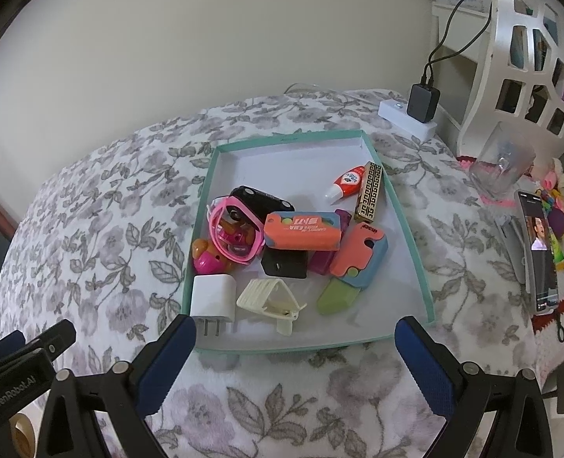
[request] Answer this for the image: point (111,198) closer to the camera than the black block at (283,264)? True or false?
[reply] False.
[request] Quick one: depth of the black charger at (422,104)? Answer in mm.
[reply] 324 millimeters.
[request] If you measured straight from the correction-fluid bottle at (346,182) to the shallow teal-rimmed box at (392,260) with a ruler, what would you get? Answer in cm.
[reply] 11.0 centimeters.
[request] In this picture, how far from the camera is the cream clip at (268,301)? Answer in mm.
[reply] 180 millimeters.
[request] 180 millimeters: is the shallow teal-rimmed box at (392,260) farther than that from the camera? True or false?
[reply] True.
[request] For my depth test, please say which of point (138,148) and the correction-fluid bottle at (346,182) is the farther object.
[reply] Point (138,148).
